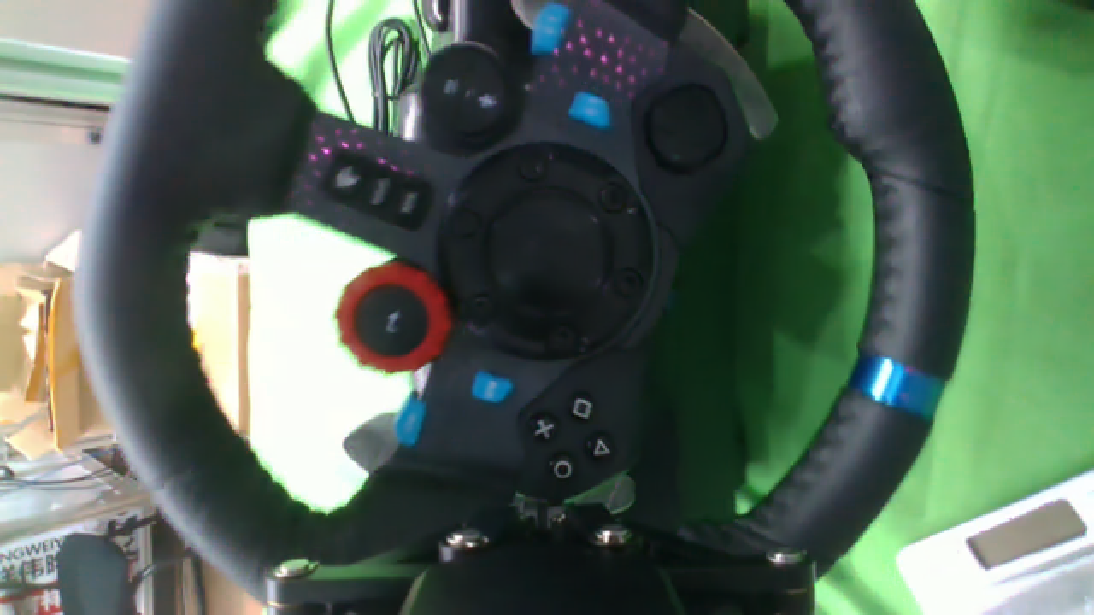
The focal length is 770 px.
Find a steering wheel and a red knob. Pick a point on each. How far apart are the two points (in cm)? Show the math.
Steering wheel: at (609, 156), depth ≈ 23.8 cm
Red knob: at (394, 308), depth ≈ 23.0 cm
Offset in the image plane ≈ 8.0 cm
Depth offset = 23.8 − 23.0 = 0.8 cm
Straight-line distance = √(offset in the image plane² + depth offset²) = √(8.0² + 0.8²) = 8.0 cm
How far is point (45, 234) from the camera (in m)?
1.858
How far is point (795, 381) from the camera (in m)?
0.372
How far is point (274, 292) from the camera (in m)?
0.665
